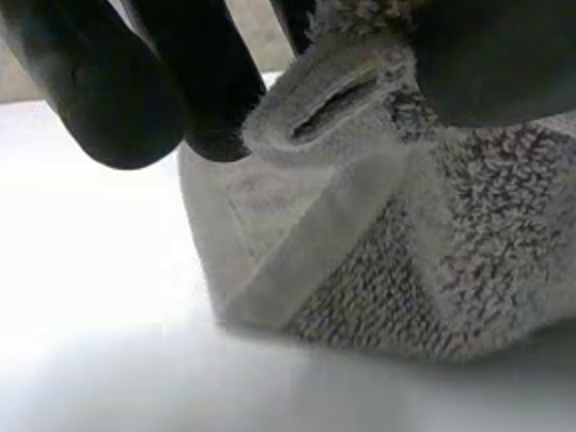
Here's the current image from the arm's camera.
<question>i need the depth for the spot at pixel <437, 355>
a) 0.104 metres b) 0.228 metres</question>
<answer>b)</answer>
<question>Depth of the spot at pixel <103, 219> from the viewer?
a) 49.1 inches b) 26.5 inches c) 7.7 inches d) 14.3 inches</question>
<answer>d)</answer>
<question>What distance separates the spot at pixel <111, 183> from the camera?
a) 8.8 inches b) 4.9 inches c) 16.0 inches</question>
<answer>c)</answer>
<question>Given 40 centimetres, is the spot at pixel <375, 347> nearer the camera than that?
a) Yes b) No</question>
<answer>a)</answer>
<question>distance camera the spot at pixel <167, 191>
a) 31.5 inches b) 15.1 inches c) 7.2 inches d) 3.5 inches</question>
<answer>b)</answer>
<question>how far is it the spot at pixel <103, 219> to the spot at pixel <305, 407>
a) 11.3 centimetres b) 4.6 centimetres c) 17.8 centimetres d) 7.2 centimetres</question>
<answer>c)</answer>
